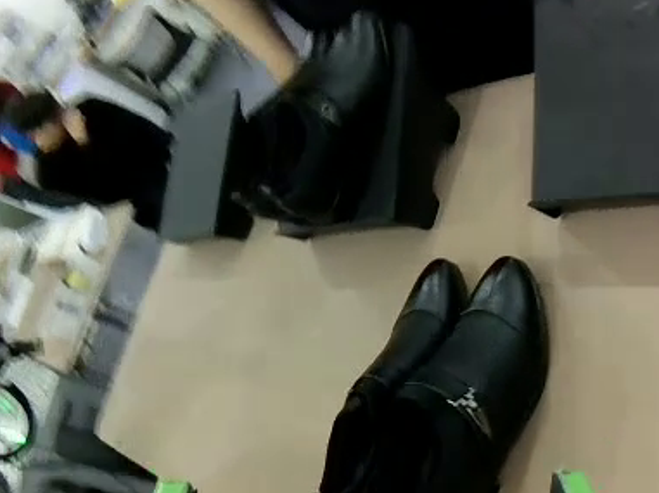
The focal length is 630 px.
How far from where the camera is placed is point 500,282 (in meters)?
0.550

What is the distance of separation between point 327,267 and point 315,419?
20.7 cm

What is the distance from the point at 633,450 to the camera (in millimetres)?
426

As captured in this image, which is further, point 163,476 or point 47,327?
point 47,327

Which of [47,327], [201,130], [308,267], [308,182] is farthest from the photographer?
[47,327]

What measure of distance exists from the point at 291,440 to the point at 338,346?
0.125 metres

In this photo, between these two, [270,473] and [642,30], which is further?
[270,473]

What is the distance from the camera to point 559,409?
492mm

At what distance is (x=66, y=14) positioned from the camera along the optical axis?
5218 mm

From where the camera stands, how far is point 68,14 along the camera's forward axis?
17.148 ft

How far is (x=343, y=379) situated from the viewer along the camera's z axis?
2.301ft

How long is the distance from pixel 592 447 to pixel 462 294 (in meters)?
0.205

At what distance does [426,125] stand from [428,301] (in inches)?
9.14

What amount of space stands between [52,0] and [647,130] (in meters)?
5.859

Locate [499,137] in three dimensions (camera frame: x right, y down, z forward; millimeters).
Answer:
(193, -128, 695)

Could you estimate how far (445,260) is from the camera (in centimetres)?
62.0

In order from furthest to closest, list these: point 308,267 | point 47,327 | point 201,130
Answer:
1. point 47,327
2. point 201,130
3. point 308,267

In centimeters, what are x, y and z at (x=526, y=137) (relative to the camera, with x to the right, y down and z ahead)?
(21.7, -12.4, 66.5)

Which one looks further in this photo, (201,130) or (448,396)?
(201,130)

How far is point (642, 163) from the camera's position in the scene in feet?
1.495

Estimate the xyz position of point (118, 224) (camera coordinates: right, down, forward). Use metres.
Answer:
(-0.765, -0.093, 2.189)

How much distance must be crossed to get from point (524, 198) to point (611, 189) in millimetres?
153

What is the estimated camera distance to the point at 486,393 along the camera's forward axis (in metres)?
0.483
